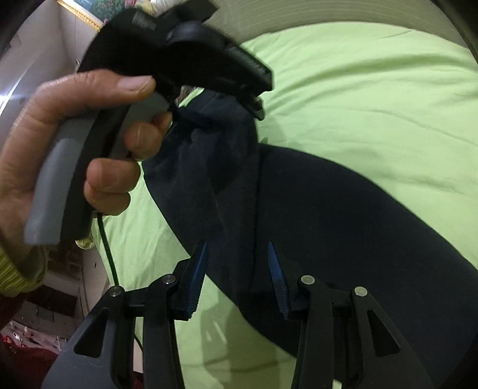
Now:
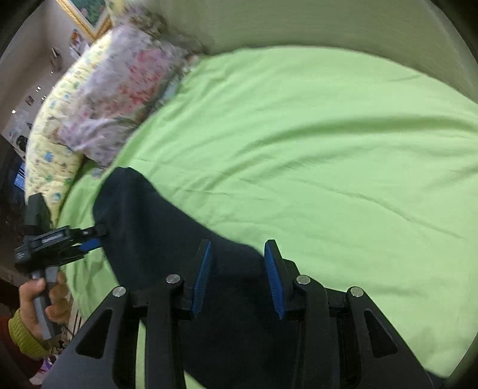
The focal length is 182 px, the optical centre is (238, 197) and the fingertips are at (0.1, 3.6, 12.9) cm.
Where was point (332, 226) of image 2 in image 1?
[356, 131]
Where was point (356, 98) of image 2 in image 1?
[358, 51]
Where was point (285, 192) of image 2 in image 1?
[313, 115]
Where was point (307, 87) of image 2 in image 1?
[319, 50]
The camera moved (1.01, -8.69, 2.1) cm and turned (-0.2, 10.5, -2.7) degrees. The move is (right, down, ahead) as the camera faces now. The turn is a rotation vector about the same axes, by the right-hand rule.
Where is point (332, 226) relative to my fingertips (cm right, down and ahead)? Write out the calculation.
In image 1: (356, 131)
Lens distortion: too large to triangulate
Estimated depth ≈ 14.3 cm
Right of the camera ≈ 8.2 cm
Down from the camera ≈ 2.6 cm
Offset = (right, down, depth) - fingertips = (8.2, 2.6, 14.3) - (0.1, 3.6, 12.9) = (8.1, -1.0, 1.4) cm
Between the fingers? no
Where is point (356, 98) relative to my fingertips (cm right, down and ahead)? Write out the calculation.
In image 1: (358, 51)
Lens distortion: too large to triangulate
Estimated depth ≈ 17.2 cm
Right of the camera ≈ 15.3 cm
Down from the camera ≈ -12.7 cm
Offset = (right, down, depth) - fingertips = (15.3, -12.7, 17.2) - (0.1, 3.6, 12.9) = (15.2, -16.3, 4.3) cm
Between the fingers? no
